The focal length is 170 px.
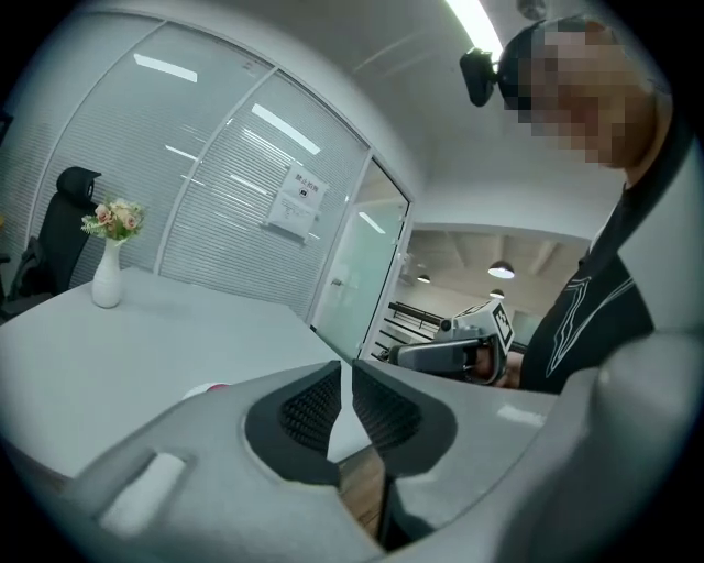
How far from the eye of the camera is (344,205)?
1372 mm

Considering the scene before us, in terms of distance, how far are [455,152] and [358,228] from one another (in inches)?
80.00

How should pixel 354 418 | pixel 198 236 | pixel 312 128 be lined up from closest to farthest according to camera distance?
pixel 354 418
pixel 198 236
pixel 312 128

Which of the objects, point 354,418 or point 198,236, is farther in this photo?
point 198,236

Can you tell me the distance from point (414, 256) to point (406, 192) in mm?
3540

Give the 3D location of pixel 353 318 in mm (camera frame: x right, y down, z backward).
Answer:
(34, 492, -2105)

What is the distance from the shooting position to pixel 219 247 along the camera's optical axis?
2.754 ft

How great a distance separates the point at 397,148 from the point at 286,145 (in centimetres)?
141.0

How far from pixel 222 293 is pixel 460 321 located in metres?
1.107

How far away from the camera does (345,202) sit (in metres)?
1.375

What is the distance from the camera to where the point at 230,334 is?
0.486 metres

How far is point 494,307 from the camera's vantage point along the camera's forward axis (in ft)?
0.590

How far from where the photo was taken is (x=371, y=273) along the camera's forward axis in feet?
6.896

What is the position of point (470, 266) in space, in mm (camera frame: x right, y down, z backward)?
(3571, -409, -4348)

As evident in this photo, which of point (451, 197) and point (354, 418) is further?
point (451, 197)

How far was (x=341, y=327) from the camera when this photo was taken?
217.4cm

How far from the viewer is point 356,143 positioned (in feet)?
4.318
